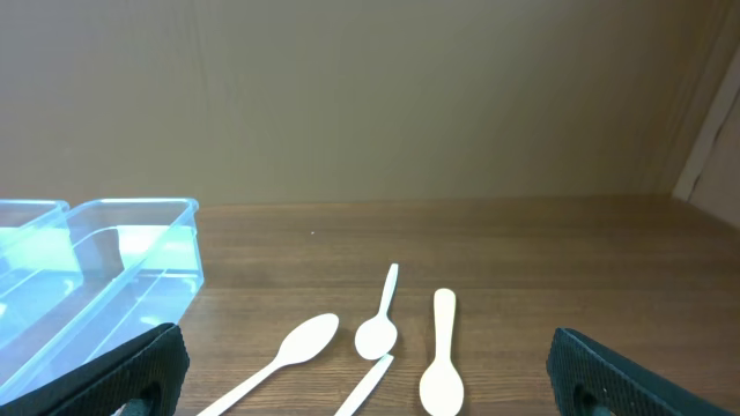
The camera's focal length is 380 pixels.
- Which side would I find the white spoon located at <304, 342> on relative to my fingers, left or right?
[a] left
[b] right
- a
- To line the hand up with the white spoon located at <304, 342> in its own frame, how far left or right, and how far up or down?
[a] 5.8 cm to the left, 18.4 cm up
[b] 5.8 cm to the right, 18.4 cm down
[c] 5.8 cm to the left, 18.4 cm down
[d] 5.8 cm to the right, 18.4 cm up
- c
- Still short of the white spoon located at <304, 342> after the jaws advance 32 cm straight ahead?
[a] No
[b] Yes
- a
